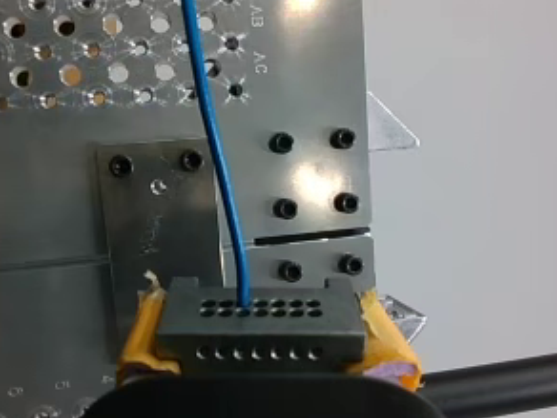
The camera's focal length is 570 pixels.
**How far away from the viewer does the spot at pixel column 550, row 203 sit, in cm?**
Depth: 34.4 cm.

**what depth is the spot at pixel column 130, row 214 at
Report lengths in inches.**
Roughly 9.8 in.

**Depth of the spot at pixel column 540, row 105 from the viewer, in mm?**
It's roughly 335 mm from the lens.

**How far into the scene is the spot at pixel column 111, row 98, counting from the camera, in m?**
0.247 m, roughly.

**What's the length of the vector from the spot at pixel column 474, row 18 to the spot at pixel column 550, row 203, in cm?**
My estimate is 11.5 cm.

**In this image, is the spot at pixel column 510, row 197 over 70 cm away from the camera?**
Nope.

